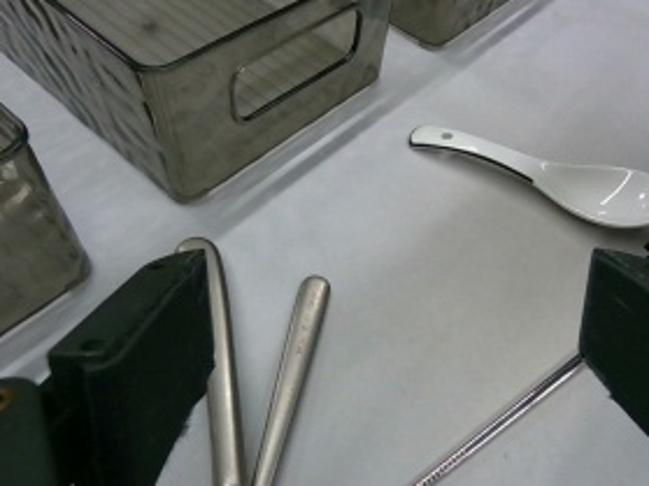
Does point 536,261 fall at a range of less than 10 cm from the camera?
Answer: No
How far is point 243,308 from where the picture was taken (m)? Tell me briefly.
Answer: Point 243,308 lies at roughly 0.215 m from the camera.
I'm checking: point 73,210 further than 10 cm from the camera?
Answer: Yes
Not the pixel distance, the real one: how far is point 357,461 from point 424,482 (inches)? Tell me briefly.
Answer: The actual distance between point 357,461 and point 424,482 is close to 1.0 in.
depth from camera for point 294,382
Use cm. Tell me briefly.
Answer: Point 294,382 is at a depth of 19.5 cm.
